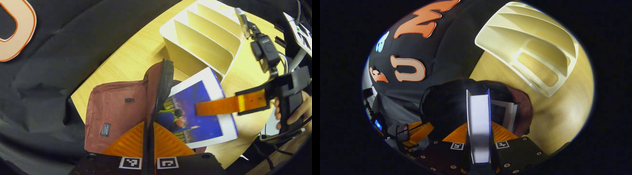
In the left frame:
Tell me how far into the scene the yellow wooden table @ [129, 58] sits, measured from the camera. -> ~57.8 centimetres
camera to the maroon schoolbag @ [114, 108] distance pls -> ~39.0 centimetres
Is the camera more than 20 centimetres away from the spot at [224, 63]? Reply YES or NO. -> YES
